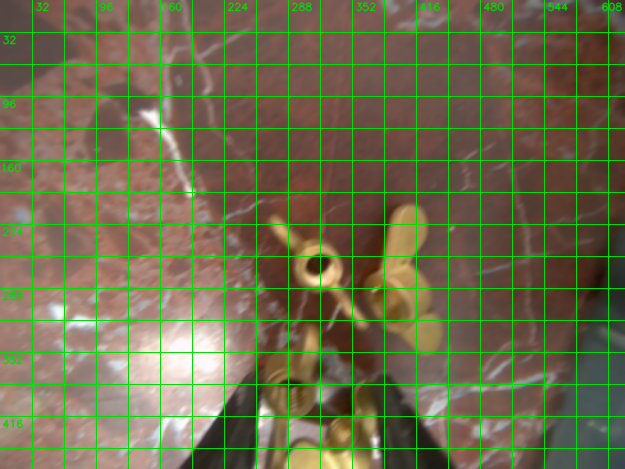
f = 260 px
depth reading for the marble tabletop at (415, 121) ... 8 cm.
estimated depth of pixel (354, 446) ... 9 cm.
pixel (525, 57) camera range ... 8 cm.
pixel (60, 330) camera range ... 9 cm.
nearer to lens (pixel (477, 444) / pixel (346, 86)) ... Pixel (346, 86).
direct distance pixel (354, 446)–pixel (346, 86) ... 11 cm.
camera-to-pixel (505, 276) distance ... 10 cm.
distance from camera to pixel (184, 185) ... 8 cm.
